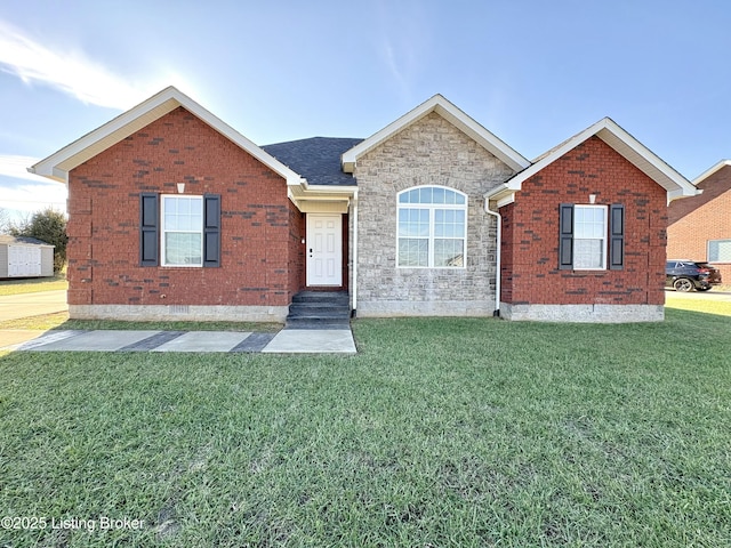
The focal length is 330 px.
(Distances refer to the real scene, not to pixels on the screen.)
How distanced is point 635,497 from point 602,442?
731 millimetres

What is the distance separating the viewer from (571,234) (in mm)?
8438

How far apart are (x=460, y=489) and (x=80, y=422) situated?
3385 mm

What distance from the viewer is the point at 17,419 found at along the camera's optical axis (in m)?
3.07

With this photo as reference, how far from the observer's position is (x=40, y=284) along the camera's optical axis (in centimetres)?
2022

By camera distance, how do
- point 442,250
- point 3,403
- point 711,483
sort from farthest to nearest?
point 442,250
point 3,403
point 711,483

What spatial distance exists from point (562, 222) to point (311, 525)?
8.89 m

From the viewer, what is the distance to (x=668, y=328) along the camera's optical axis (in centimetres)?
785

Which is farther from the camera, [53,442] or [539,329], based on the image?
[539,329]

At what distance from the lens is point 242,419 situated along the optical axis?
3.16m

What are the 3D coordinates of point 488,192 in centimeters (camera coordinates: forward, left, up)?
(877, -328, 218)

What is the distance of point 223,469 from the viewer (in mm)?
2375

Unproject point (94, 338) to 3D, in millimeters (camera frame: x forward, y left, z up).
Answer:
(6316, 5228, -1244)

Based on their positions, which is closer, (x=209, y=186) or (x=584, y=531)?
(x=584, y=531)

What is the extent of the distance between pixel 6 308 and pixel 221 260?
7.78 meters

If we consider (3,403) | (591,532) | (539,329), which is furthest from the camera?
(539,329)

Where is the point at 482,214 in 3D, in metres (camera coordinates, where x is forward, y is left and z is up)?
(8.98, -3.21, 1.64)

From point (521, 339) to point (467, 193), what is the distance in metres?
4.20

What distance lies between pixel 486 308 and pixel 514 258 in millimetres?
1584

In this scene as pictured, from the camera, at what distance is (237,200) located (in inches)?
311

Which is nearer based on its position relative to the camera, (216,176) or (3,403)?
(3,403)

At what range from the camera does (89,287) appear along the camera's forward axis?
786 cm

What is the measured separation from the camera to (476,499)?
2111mm
